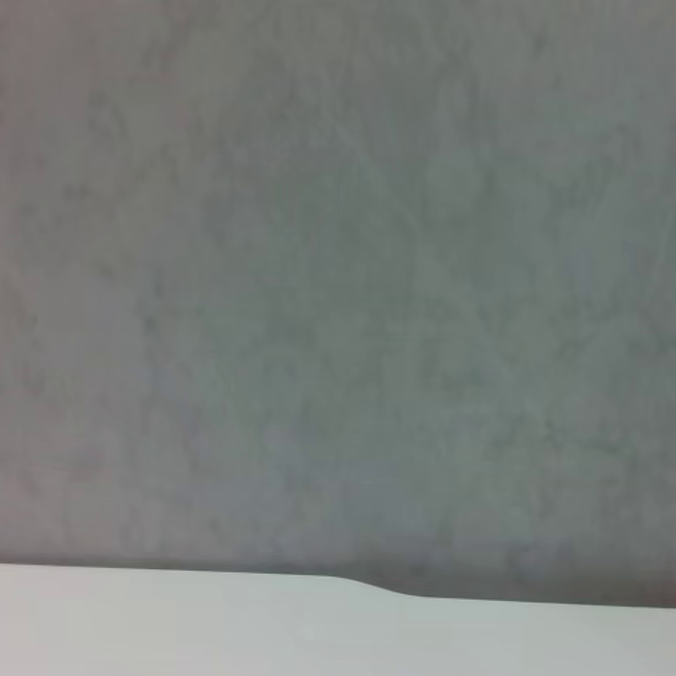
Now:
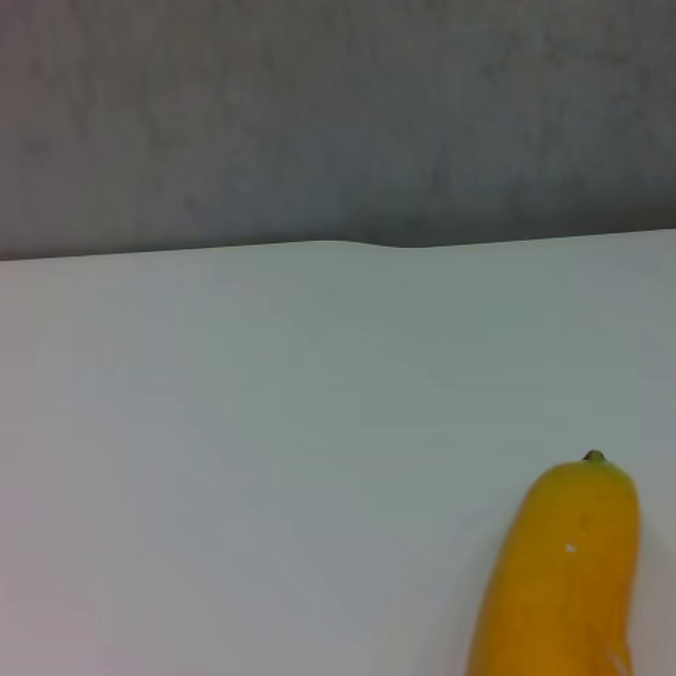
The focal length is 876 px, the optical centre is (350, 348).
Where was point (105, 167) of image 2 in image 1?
[146, 487]
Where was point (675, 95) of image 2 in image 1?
[661, 485]
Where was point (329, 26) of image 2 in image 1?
[364, 391]
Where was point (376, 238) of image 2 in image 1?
[381, 579]
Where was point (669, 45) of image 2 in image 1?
[656, 442]
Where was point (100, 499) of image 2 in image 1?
out of view
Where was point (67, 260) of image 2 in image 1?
[89, 567]
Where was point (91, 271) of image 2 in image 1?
[111, 582]
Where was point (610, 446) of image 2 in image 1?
out of view
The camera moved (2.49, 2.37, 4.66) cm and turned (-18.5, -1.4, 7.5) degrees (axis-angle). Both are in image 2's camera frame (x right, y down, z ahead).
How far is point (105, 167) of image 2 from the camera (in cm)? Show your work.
Match in image 1: (146, 487)
Lens distortion: small
Corrected for the turn = (146, 487) rotated by (18.5, 1.4, -7.5) degrees = (170, 227)
Shift in x = 170 - 105 = 65 px
Pixels from centre = 170 - 350 = -180 px
Depth = (focal length · move right - pixels from centre · move ahead) / shift = (876 · 2.49 - (-180) · 4.66) / 65 = (2181.24 - (-838.8)) / 65 = 3020.04 / 65 = 46.5 cm
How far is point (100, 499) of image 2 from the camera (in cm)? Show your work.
Match in image 1: out of view, so can't triangulate
Depth ≈ 31.2 cm
